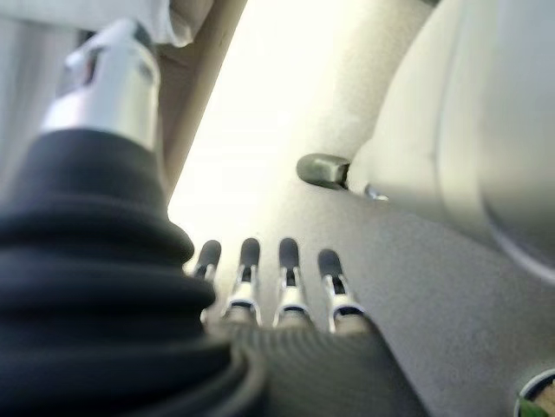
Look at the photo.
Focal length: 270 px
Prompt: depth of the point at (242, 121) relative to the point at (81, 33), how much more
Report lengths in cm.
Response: 16.7

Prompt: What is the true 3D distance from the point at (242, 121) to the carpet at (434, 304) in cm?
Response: 53.0

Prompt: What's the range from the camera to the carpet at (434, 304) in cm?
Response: 53.6

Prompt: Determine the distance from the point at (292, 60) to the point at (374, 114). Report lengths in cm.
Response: 20.0

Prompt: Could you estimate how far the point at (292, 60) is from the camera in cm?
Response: 56.9

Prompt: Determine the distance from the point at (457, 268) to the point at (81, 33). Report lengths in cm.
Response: 76.1

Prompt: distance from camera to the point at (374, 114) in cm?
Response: 54.6

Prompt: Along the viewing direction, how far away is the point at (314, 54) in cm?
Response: 56.1

